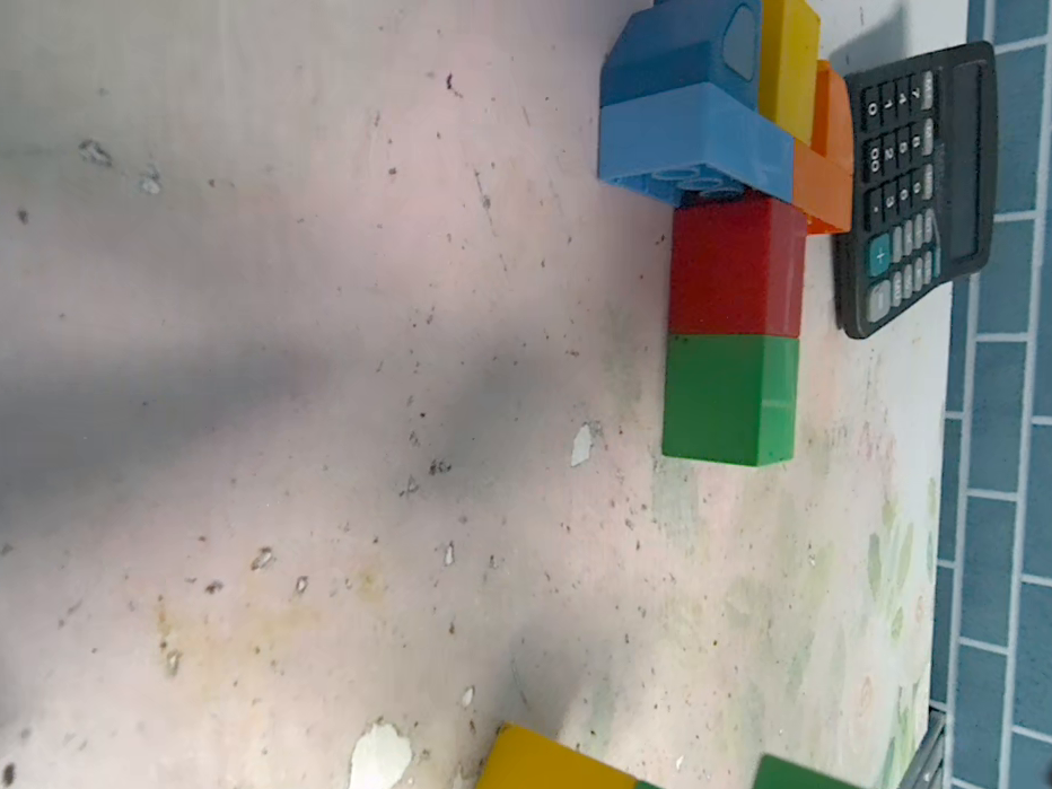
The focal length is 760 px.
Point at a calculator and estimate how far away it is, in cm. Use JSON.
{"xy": [925, 103], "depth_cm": 38.7}
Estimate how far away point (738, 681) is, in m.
0.314
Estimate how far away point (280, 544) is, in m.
0.143
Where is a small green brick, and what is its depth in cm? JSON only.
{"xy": [729, 375], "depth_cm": 23.7}
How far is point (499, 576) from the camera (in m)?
0.193
